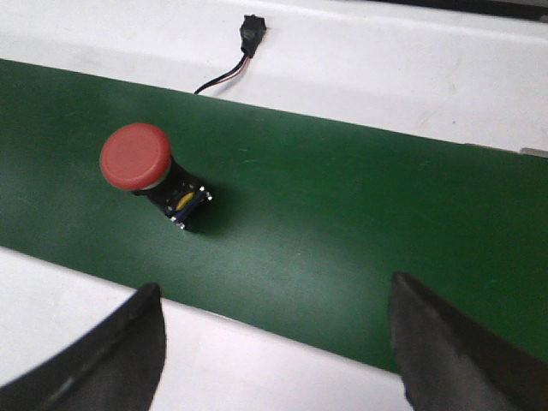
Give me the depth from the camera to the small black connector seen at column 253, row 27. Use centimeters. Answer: 40.4 cm
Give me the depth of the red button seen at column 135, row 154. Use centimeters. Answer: 21.5 cm
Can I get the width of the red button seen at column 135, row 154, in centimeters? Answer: 3.6 cm
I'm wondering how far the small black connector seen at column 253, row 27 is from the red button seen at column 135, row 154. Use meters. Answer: 0.240 m
